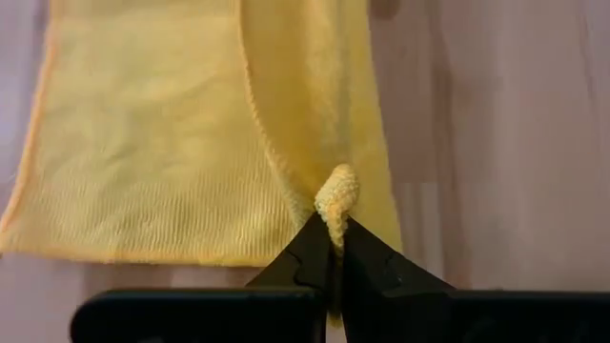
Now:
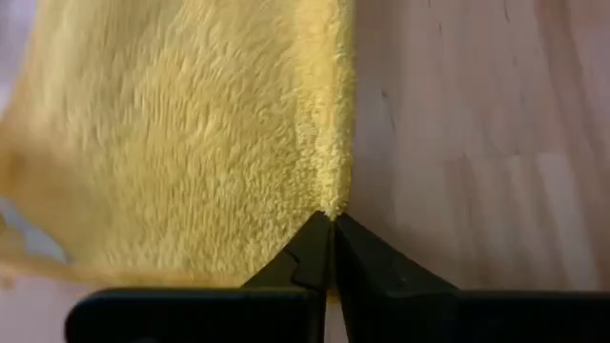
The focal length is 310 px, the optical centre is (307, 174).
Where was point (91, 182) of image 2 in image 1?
[114, 182]
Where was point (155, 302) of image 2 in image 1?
on the gripper
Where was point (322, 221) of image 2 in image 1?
on the gripper
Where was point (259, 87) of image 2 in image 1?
[254, 125]
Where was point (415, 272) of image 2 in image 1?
on the gripper
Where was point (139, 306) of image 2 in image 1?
on the gripper
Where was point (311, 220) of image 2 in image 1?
on the gripper
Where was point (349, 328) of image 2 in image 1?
on the gripper
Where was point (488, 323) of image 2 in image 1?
on the gripper
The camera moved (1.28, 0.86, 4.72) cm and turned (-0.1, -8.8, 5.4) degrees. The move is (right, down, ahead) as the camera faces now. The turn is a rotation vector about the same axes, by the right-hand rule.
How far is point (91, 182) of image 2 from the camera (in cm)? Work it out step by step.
Same point in image 1: (114, 182)
Lens distortion: small
Corrected for the turn = (114, 182) rotated by (0.1, 8.8, -5.4) degrees = (176, 195)
Parallax in x = 176 − 91 = 85 px
Pixels from centre = 176 − 307 = -131 px
Depth = (focal length × move right − pixels from centre × move ahead) ÷ parallax = (310 × 1.28 − (-131) × 4.72) ÷ 85 = (396.8 − (-618.32)) ÷ 85 = 1015.12 ÷ 85 = 11.9 cm
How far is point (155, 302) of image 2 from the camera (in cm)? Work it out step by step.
Same point in image 1: it moves with the camera, so can't triangulate
Estimated depth ≈ 3.4 cm
